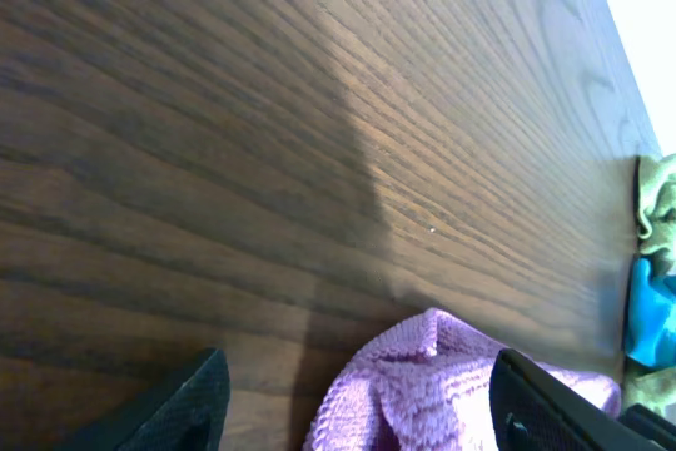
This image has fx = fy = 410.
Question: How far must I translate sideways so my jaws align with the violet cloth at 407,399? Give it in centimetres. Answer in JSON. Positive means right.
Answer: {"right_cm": 1.4}

